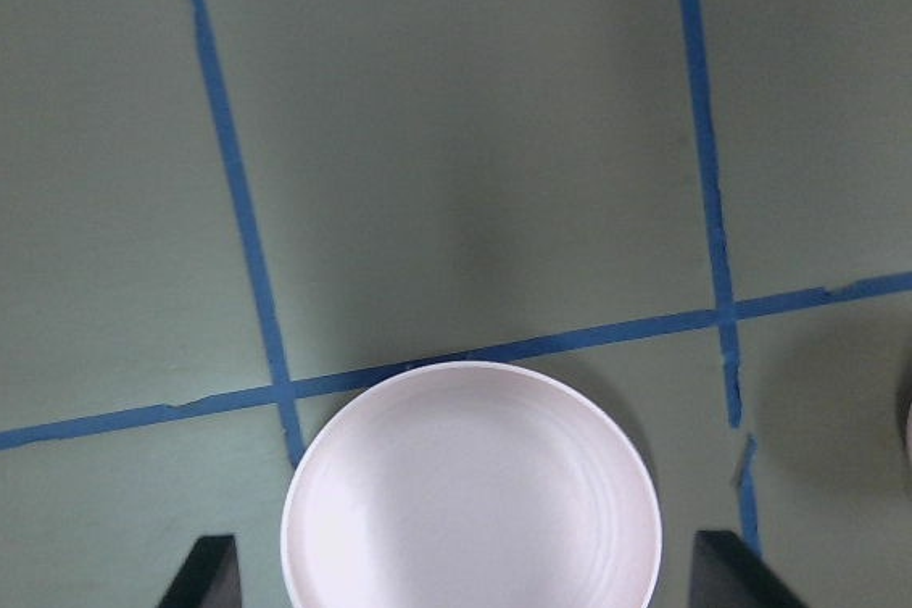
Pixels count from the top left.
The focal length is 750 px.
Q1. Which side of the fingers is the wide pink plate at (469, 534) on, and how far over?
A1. Right 0.6 in.

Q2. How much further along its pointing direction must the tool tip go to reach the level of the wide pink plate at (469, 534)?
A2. Approximately 9.3 in.

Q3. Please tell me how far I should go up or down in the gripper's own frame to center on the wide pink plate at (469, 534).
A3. Down 4.0 in.

